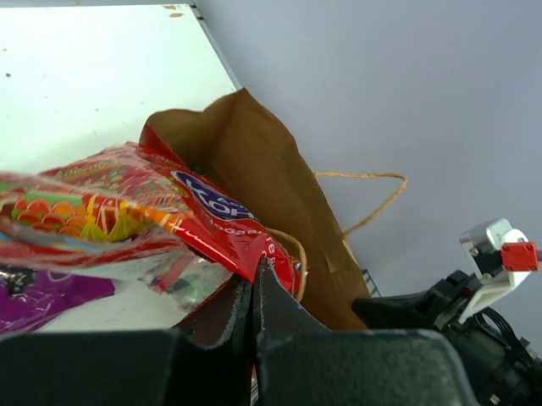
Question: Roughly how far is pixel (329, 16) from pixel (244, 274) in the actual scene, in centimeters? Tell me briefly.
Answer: 58.3 cm

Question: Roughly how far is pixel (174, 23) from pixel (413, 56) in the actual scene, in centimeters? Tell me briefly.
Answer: 46.8 cm

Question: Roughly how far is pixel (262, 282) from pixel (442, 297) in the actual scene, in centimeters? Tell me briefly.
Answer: 21.2 cm

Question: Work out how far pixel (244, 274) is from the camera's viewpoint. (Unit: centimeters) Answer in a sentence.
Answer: I'd say 11.7 cm.

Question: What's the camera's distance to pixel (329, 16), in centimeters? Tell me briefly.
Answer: Depth: 56.9 cm.

